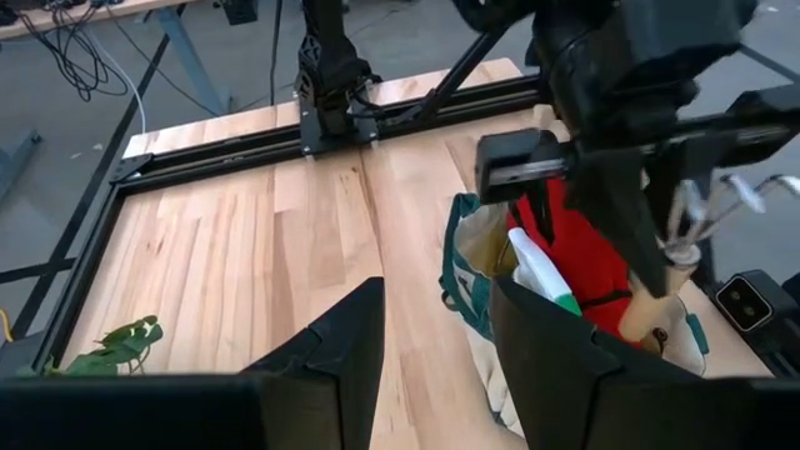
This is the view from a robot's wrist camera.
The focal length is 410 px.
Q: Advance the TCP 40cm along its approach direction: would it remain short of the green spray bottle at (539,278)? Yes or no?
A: No.
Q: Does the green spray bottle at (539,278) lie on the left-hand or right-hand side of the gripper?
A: Hmm, right.
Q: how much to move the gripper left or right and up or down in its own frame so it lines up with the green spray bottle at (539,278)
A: You'd move 8.5cm to the right and 7.5cm down.
